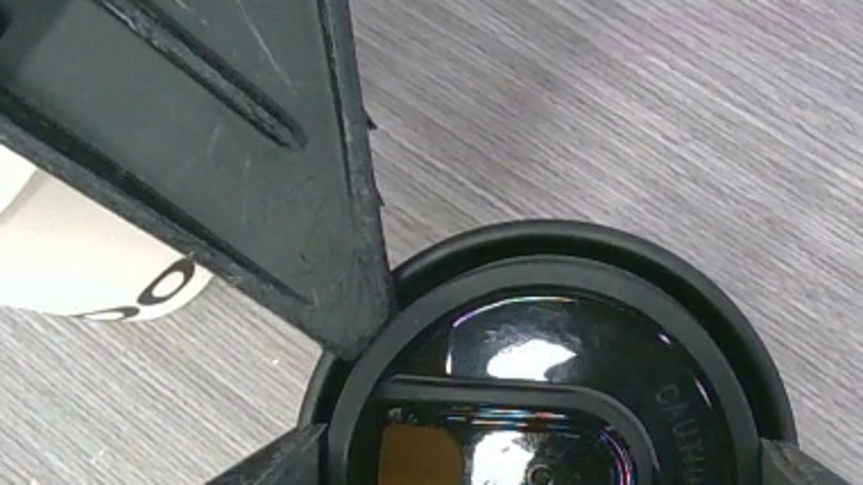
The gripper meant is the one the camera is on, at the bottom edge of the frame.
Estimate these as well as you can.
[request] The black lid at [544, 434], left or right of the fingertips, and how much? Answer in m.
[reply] 0.001m right
